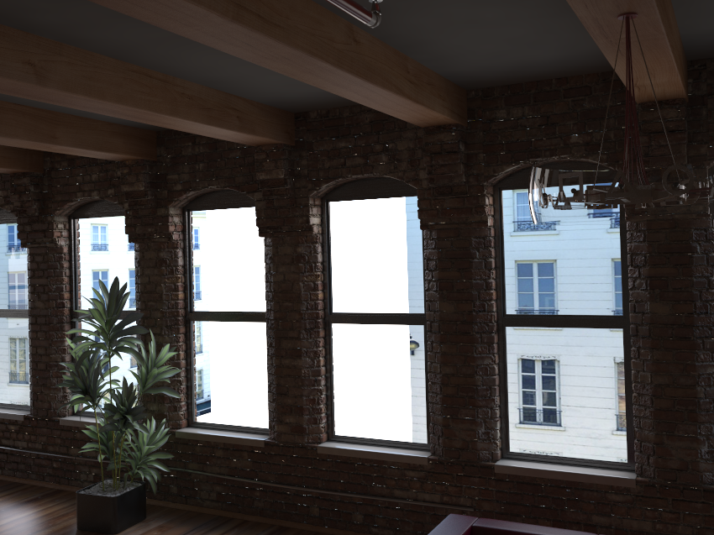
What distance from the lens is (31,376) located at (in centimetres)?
762

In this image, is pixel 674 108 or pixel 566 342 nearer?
pixel 674 108

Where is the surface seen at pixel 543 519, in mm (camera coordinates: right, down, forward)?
(1295, 1752, 5246)

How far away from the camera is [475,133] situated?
5.35 m

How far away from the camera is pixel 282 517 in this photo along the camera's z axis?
6.23m

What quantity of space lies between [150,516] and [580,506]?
3.63m

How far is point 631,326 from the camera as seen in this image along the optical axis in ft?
16.4

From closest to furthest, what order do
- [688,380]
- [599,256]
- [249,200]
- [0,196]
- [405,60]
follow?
[405,60], [688,380], [599,256], [249,200], [0,196]

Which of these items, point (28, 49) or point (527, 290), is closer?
point (28, 49)

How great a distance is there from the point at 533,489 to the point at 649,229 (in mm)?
1963

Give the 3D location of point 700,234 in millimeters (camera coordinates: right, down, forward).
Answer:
(2197, -211, 4768)

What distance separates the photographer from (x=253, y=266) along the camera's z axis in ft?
21.5

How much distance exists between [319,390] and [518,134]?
258 centimetres

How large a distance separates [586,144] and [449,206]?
1.05 metres

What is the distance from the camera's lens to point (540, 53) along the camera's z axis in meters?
4.43

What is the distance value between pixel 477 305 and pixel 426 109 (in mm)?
1541

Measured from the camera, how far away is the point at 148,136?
21.7 feet

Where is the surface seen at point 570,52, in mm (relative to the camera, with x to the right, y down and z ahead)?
(1282, -1290, 4426)

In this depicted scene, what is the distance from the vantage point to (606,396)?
205 inches

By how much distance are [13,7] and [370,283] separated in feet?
11.2

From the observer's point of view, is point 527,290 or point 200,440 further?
point 200,440

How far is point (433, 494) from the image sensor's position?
18.4 feet

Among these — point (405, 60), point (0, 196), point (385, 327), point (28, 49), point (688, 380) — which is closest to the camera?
point (28, 49)
